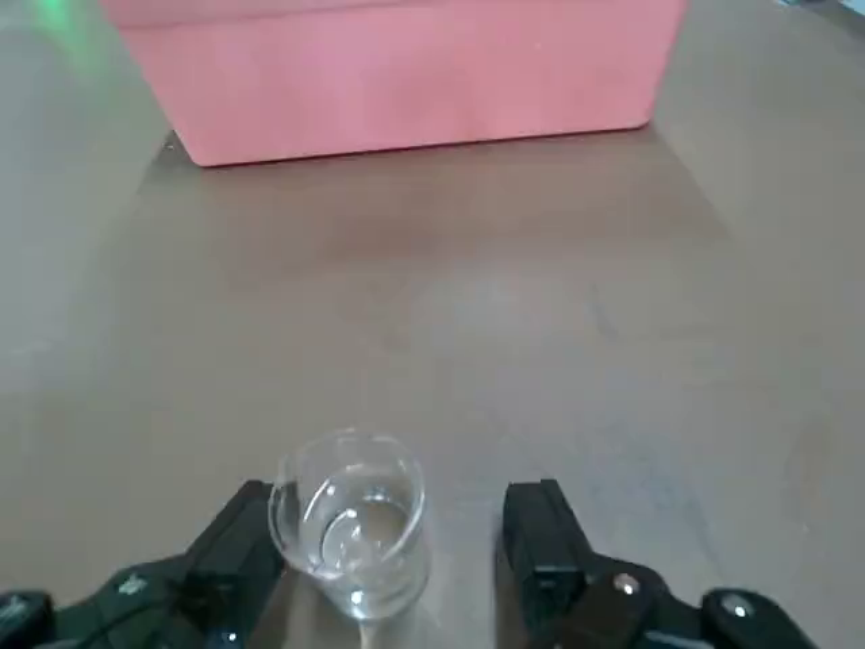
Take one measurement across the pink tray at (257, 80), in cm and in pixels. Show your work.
True span: about 29.8 cm
Edges: (149, 83), (658, 83)
Span in the image = 658 - 149 = 509 px
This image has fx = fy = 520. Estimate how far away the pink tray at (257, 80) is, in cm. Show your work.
Depth = focal length * true span / span in the image = 520 * 29.8 / 509 = 30.4 cm
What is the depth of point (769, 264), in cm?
24.3
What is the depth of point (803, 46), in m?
0.407
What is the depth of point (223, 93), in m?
0.303
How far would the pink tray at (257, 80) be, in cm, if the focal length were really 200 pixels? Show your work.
Depth = focal length * true span / span in the image = 200 * 29.8 / 509 = 11.7 cm
